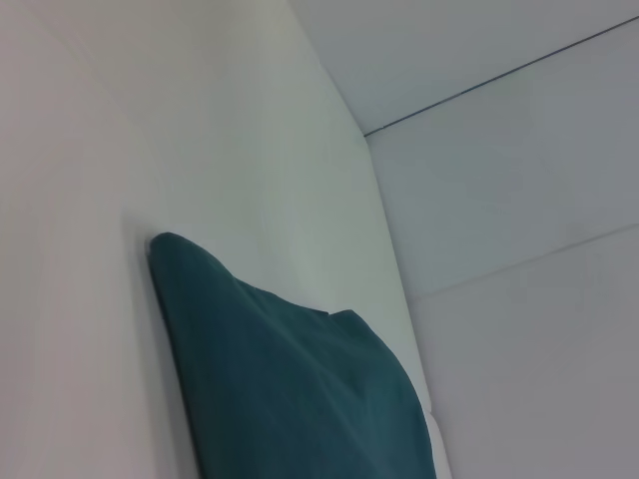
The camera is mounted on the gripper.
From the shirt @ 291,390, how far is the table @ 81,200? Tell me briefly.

It comes to 13.9 centimetres.

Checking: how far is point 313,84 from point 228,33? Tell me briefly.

~31.6 centimetres

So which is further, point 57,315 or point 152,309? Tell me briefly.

Point 152,309, by depth.

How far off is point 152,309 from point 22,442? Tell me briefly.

That's roughly 10.8 centimetres.

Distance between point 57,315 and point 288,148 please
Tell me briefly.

Around 43.8 centimetres.

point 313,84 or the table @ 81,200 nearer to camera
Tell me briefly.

The table @ 81,200 is closest.

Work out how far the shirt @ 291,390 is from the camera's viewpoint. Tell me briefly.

Close to 31.1 centimetres.

